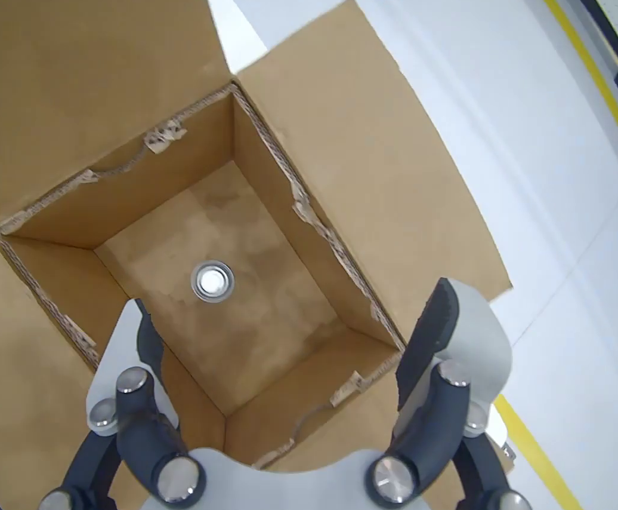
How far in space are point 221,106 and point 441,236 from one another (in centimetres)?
23.0

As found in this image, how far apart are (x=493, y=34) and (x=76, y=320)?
183.4cm

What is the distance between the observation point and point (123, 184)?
0.264m

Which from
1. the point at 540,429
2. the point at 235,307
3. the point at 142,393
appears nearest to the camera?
the point at 142,393

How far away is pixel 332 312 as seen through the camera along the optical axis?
1.360 feet

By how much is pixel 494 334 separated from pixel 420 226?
7.72 inches

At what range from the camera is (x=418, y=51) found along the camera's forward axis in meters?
1.199

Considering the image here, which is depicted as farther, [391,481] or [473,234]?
[473,234]

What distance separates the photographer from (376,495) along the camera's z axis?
0.171ft

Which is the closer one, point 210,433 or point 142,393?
point 142,393

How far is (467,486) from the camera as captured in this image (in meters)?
0.071

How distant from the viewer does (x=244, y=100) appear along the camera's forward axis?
0.812 ft

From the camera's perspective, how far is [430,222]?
264mm

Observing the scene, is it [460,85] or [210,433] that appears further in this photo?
[460,85]

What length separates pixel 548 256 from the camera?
1.296m

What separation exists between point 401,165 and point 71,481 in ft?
0.901

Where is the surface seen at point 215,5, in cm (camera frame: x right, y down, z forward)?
(-13.4, -35.4, 40.3)

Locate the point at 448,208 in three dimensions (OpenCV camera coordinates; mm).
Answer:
(126, -40, 264)

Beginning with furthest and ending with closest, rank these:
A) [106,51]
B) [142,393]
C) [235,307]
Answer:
[235,307], [106,51], [142,393]

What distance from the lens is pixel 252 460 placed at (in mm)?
255

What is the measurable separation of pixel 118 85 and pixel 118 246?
0.765ft

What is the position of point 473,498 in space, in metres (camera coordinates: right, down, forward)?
(0.042, 0.062, 0.067)

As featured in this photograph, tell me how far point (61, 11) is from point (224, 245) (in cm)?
27.2
